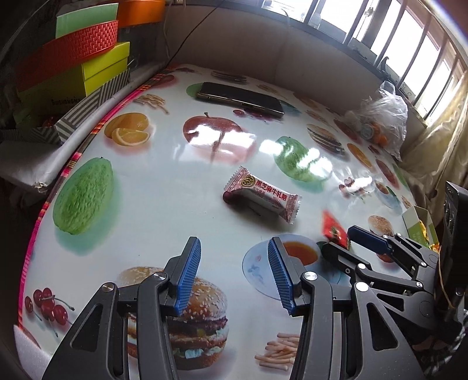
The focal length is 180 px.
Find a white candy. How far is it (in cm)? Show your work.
Location: (262, 194)
Opposite edges: (227, 182), (298, 206)
Size in the image = sqrt((298 - 227)^2 + (206 - 182)^2) = 75 px
True size ≈ 7.6 cm
Distance = focal length * true size / size in the image = 180 * 7.6 / 75 = 18.2 cm
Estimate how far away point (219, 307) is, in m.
0.117
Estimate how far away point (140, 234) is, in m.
0.133
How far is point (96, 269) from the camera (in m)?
0.105
